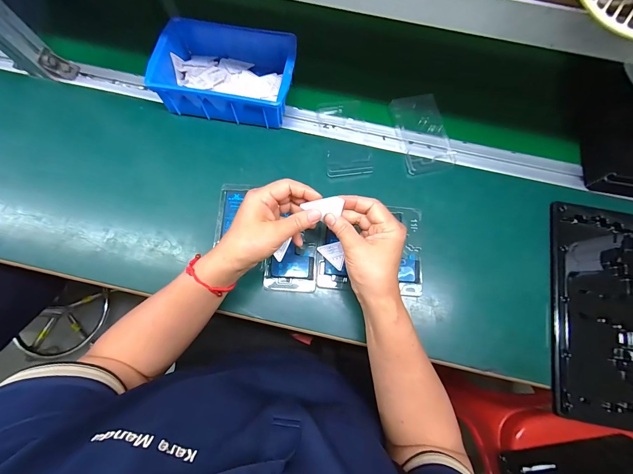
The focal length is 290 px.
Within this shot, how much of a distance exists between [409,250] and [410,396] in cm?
18.9

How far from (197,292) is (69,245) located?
9.77 inches

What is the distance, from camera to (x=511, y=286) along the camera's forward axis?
1.403ft

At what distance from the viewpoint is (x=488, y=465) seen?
0.652 m

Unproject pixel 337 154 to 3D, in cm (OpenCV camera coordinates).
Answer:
(3.3, -12.6, 44.5)

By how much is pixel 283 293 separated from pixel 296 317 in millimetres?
38

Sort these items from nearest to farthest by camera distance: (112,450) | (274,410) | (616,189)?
(112,450)
(274,410)
(616,189)

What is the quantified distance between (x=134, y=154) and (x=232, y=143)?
15.4 centimetres

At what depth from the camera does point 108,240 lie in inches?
16.58

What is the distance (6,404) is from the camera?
0.236 metres

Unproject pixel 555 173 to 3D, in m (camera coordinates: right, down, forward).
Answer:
(0.372, -0.099, 0.453)

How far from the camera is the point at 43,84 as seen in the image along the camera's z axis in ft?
1.575

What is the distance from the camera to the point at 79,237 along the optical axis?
423mm

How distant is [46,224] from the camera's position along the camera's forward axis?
16.65 inches

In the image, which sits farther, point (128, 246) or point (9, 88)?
point (9, 88)

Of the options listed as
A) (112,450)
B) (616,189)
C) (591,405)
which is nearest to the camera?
(112,450)

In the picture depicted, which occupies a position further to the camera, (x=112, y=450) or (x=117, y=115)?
(x=117, y=115)

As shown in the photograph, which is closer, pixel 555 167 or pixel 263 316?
pixel 263 316

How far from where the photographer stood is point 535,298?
16.48 inches

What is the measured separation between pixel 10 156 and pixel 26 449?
18.86 inches

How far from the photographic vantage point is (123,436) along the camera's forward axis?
0.206m

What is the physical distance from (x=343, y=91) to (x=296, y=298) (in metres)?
0.411

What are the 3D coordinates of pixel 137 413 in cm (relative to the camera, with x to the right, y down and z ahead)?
(-14.2, 14.0, 23.0)
